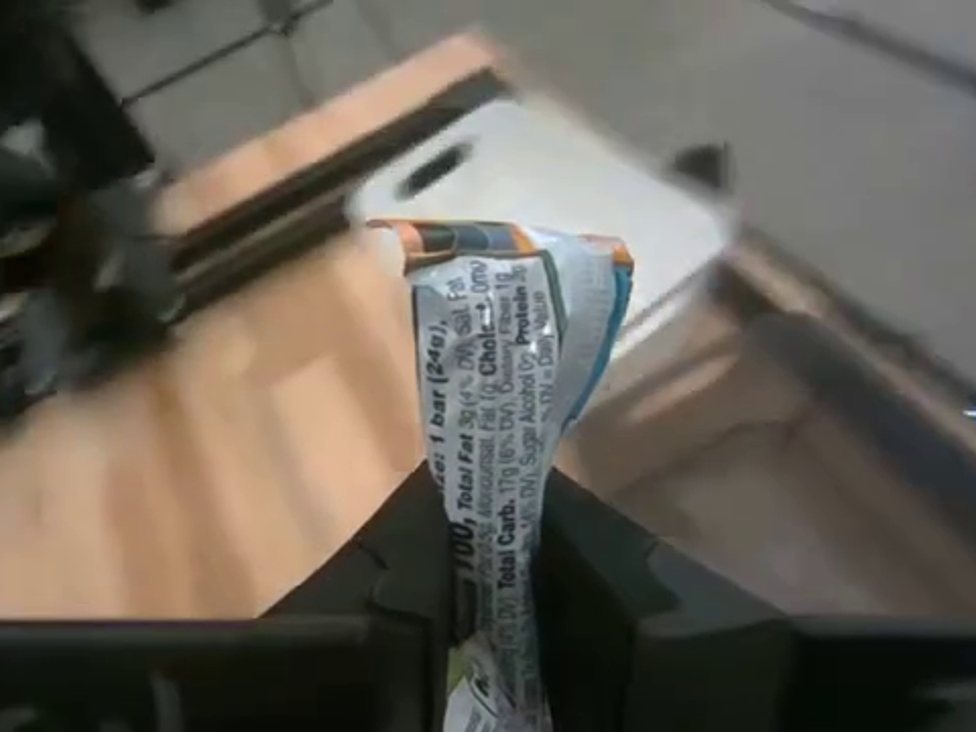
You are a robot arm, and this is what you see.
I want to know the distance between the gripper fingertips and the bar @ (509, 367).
around 3.2 cm
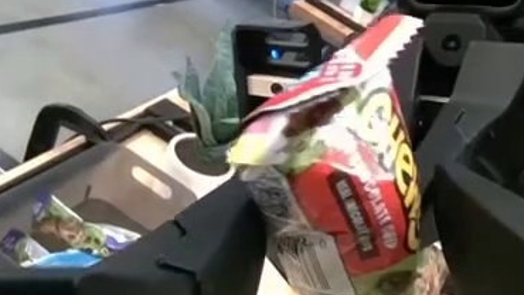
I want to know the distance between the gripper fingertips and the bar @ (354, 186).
around 2.8 cm
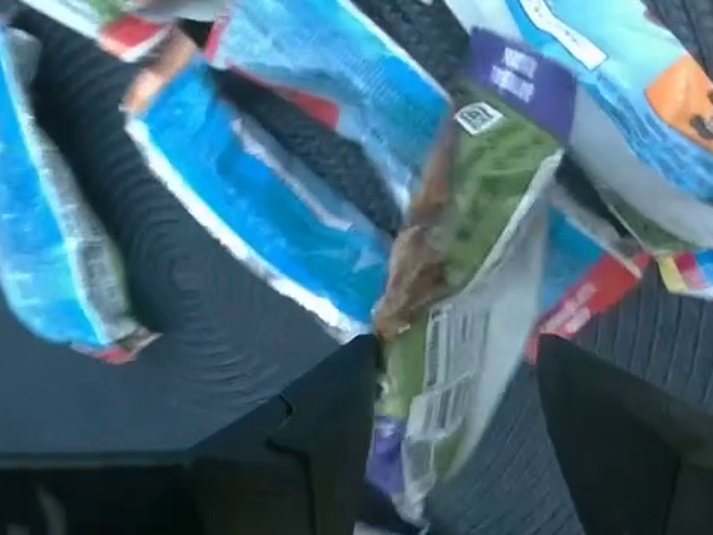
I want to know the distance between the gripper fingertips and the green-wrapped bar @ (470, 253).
around 2.6 cm
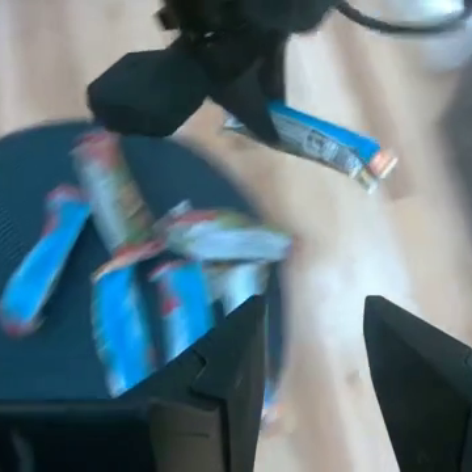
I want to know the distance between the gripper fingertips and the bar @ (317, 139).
around 19.0 cm
